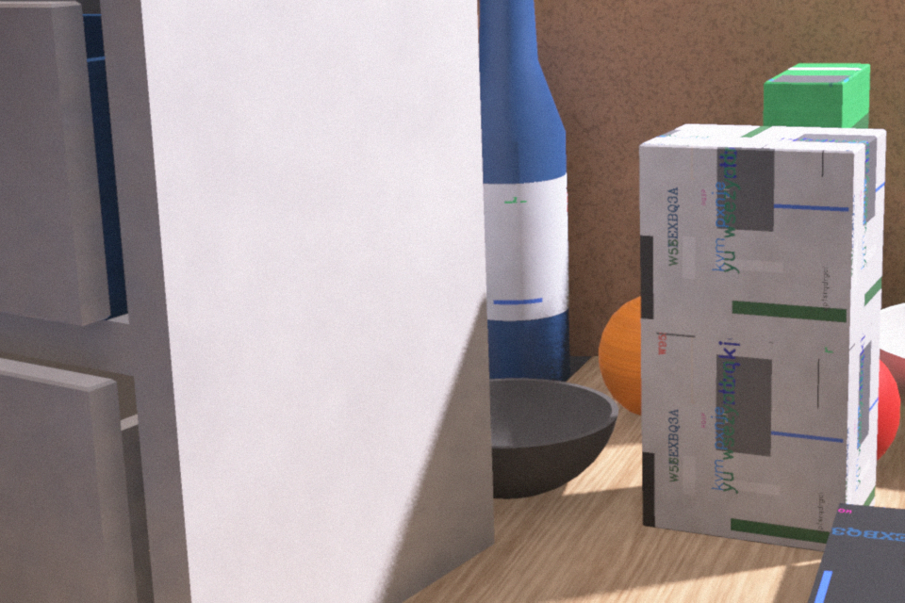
From the camera's point of view, is the surface at 638,425 or the box near 760,328 farther away?
=> the surface at 638,425
What's the range from the camera to the surface at 89,530? No need to be exact.
=> 20 inches
Looking at this photo, is the surface at 45,375 farther from the camera than the surface at 815,453?
=> no
How far away from the viewer does the surface at 50,549 sit? No need to be exact.
=> 21 inches
i need the depth for the surface at 37,122
No need to be exact.
=> 19 inches
How far from the box near 760,328 is the surface at 517,213? No need to be exact.
=> 9 inches
Estimate depth: the surface at 517,213. No need to be exact.
=> 33 inches
